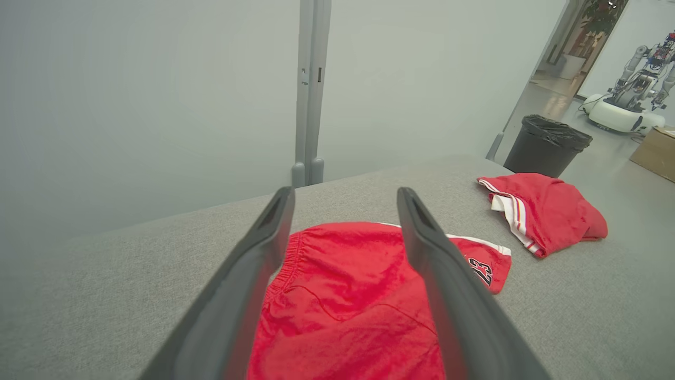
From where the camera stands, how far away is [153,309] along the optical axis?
0.828ft

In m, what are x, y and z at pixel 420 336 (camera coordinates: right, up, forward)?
(0.078, -0.146, 0.235)

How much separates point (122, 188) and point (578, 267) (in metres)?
0.88

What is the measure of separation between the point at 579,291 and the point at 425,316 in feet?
0.91

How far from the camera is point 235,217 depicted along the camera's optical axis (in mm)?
381

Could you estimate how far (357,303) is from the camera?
10.35 inches

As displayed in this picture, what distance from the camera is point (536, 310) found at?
0.31 m

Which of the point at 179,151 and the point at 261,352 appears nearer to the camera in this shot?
the point at 261,352

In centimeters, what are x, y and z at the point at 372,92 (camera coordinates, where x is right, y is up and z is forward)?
(10.7, 25.9, 74.9)

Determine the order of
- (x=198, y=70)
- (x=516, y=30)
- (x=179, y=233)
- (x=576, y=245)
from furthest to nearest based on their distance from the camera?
(x=516, y=30)
(x=198, y=70)
(x=576, y=245)
(x=179, y=233)

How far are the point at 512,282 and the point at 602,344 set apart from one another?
11.8 centimetres

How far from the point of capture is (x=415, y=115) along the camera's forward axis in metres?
0.88

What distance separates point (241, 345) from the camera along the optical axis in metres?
0.06

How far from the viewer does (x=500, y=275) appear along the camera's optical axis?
334 mm

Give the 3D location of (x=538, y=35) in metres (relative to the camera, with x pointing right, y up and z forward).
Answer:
(0.783, 0.560, 0.955)

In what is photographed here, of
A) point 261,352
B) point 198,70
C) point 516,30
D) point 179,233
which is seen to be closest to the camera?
point 261,352

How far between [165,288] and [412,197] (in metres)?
0.30

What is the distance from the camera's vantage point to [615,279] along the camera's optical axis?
1.226 ft

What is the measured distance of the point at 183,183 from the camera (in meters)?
0.63

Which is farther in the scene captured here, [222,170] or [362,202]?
[222,170]

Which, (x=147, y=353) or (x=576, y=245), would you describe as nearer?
(x=147, y=353)

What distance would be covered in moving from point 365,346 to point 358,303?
1.91 inches

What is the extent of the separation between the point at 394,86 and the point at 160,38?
590 mm
